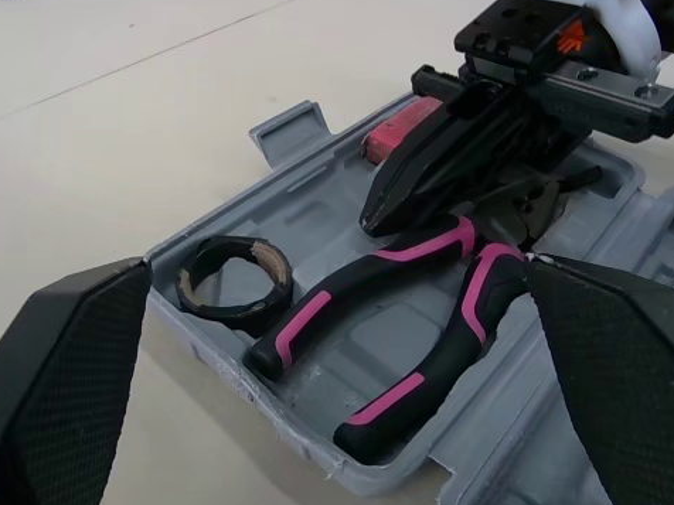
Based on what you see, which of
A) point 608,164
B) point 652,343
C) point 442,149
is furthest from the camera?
point 608,164

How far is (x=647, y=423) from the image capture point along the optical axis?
72mm

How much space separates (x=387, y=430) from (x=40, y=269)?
0.482ft

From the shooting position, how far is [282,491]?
0.511ft

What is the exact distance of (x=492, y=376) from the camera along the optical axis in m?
0.177

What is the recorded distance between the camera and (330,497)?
0.155m

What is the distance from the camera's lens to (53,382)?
0.205 feet

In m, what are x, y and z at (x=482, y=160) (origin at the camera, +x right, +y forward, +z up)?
(0.053, 0.208, 0.034)

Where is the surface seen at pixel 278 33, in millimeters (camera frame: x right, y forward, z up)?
(-43, 389, 156)

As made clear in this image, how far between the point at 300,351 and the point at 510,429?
2.63 inches

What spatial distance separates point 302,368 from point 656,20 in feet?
0.597

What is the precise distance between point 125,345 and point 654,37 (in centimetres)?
20.6

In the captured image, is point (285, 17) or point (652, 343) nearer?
point (652, 343)

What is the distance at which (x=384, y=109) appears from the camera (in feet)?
0.900

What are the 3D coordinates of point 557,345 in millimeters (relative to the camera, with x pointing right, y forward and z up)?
(36, 95, -15)

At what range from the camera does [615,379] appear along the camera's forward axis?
79mm

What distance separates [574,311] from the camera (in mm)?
89

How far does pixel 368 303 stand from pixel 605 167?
135mm

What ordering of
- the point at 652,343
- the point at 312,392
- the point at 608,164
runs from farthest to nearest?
the point at 608,164 → the point at 312,392 → the point at 652,343

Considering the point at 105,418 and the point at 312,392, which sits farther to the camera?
the point at 312,392

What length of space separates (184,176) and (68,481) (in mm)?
208

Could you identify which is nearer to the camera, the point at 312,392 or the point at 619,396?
the point at 619,396

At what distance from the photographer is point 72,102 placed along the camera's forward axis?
1.024ft
